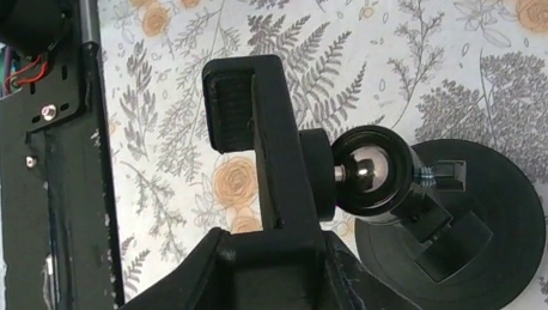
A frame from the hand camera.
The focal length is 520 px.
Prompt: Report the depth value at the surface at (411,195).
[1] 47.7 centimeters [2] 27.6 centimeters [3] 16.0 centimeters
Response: 3

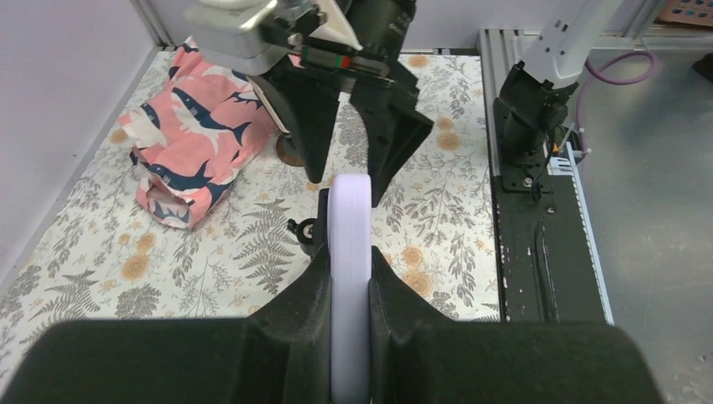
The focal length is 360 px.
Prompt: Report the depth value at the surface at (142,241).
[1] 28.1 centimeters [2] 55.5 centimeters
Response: 2

